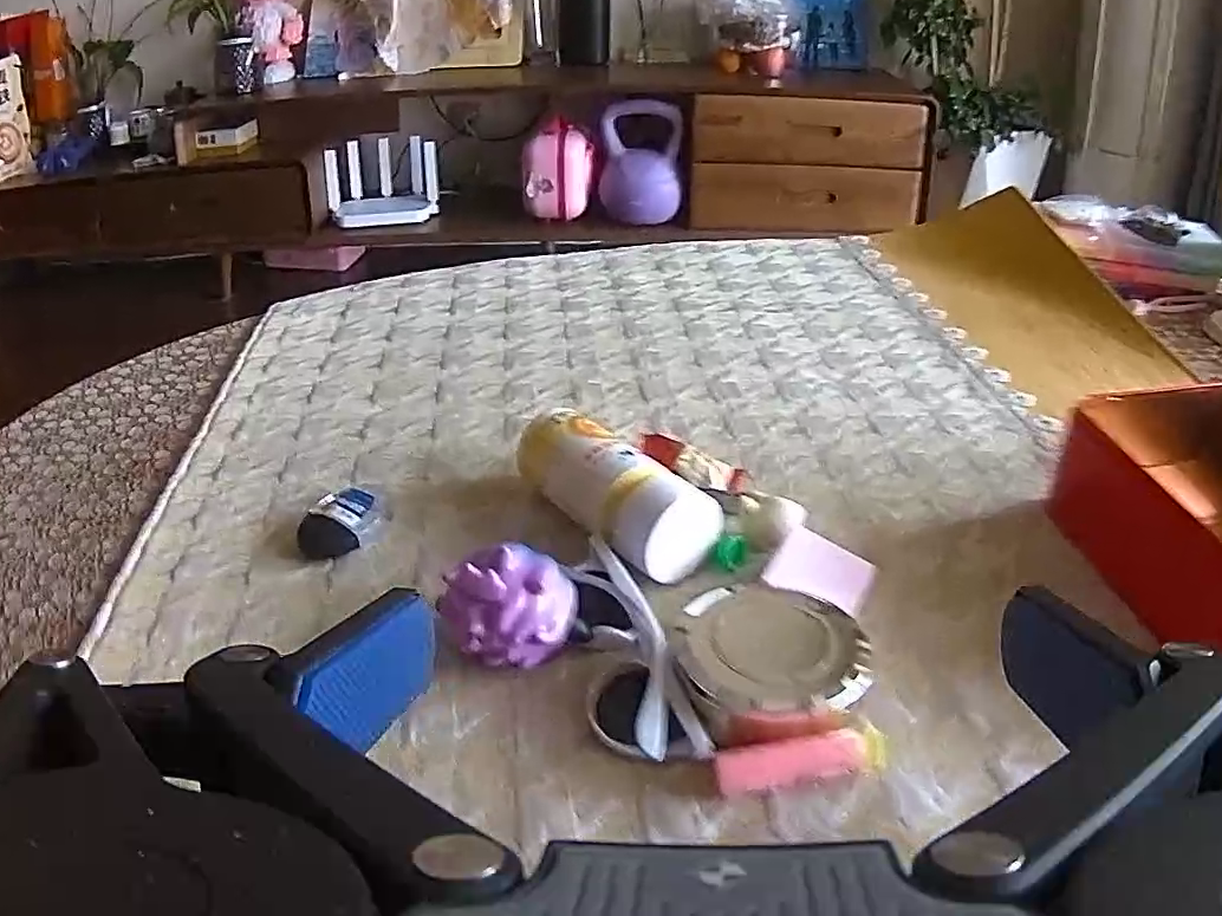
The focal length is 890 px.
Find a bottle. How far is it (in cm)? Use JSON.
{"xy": [658, 523], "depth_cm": 37.6}
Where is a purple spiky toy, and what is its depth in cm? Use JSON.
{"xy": [507, 608], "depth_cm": 31.9}
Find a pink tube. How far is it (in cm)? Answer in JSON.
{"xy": [758, 767], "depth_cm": 28.9}
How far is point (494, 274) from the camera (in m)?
0.724
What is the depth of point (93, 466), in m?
0.453
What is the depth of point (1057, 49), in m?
1.891
